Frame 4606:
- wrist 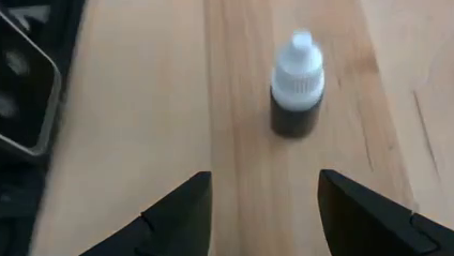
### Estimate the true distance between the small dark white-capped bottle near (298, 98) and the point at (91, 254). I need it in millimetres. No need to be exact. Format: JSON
{"estimate_mm": 76}

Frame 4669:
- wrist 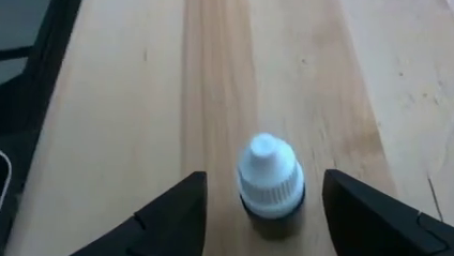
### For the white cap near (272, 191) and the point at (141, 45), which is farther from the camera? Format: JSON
{"estimate": "point at (141, 45)"}

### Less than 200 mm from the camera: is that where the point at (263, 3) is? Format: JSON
{"estimate": true}

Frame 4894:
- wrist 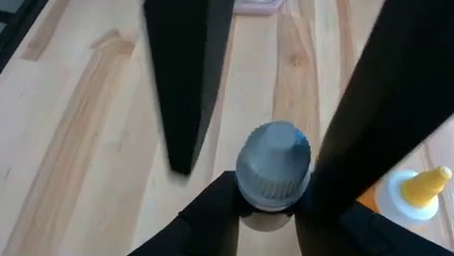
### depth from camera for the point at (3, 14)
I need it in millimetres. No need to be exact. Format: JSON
{"estimate_mm": 1417}

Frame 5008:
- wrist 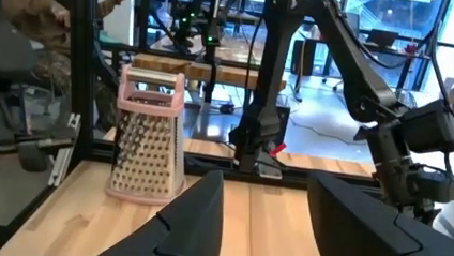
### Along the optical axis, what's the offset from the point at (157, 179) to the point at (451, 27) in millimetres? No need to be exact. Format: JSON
{"estimate_mm": 3443}

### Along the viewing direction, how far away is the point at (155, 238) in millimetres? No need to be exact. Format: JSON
{"estimate_mm": 66}

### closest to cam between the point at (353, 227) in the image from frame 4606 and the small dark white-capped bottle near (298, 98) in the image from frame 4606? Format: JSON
{"estimate": "point at (353, 227) in the image from frame 4606"}

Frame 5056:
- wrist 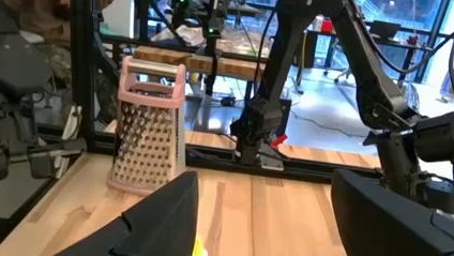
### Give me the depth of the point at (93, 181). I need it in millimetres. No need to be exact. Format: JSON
{"estimate_mm": 683}

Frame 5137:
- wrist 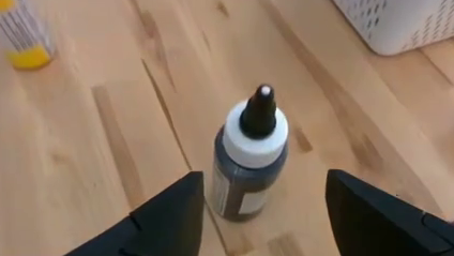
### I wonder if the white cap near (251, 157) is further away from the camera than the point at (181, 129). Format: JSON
{"estimate": false}

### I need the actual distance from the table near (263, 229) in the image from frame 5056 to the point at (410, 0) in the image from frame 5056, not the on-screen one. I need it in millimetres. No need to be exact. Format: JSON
{"estimate_mm": 4388}

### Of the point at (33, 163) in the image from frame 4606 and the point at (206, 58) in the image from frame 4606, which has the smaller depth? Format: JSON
{"estimate": "point at (33, 163) in the image from frame 4606"}

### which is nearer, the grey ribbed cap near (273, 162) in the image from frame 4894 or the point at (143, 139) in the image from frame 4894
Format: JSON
{"estimate": "grey ribbed cap near (273, 162) in the image from frame 4894"}

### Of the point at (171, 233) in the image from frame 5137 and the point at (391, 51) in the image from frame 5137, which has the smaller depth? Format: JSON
{"estimate": "point at (171, 233) in the image from frame 5137"}

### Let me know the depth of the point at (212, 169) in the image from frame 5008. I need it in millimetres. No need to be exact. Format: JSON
{"estimate_mm": 785}

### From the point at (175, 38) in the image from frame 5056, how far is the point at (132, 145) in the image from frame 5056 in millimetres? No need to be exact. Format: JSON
{"estimate_mm": 1495}

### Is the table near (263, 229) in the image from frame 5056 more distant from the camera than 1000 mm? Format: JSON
{"estimate": false}

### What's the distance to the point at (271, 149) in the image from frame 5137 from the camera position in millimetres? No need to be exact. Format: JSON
{"estimate_mm": 143}

